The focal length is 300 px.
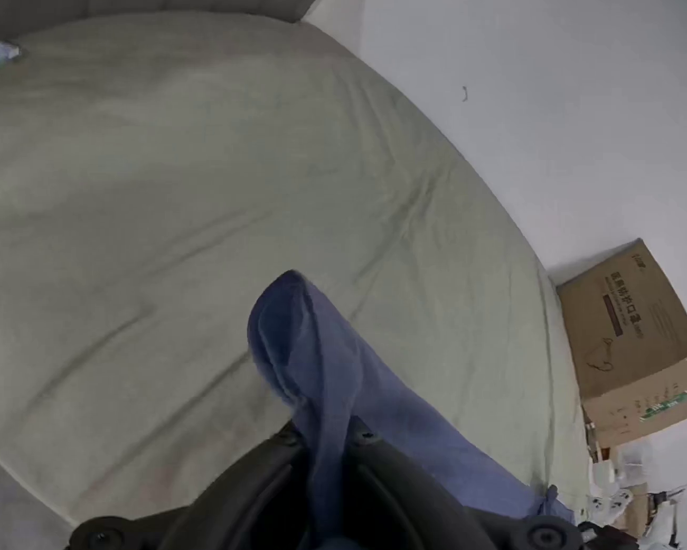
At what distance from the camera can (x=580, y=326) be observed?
0.954 m

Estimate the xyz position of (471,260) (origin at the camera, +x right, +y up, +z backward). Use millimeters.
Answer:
(225, 28, -499)

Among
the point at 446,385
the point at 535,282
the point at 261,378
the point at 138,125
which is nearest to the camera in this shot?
the point at 261,378

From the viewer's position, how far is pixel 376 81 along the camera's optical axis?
0.780 metres

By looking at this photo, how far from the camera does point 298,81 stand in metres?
0.429

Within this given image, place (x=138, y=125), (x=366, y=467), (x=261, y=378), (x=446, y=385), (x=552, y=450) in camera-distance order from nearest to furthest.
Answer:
(x=366, y=467) → (x=261, y=378) → (x=138, y=125) → (x=446, y=385) → (x=552, y=450)

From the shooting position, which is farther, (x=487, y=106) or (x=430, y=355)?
(x=487, y=106)

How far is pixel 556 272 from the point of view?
1156mm

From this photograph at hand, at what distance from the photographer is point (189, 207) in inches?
7.76

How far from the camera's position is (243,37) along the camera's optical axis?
417mm

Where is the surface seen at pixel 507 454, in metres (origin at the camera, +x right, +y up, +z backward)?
(0.219, -0.228, -0.309)

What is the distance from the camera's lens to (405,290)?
1.039 ft

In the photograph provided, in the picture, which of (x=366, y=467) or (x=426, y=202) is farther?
(x=426, y=202)

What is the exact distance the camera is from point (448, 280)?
0.396 metres

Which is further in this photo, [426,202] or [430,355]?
[426,202]

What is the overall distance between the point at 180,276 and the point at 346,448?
14.5 centimetres

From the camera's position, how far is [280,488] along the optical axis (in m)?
0.064

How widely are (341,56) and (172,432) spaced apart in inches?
37.30

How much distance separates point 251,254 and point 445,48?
102.2cm

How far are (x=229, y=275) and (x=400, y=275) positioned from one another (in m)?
0.189

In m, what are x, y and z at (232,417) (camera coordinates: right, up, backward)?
(-0.062, -0.080, -0.149)

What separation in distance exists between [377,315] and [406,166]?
0.344 metres

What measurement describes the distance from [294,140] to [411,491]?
13.70 inches
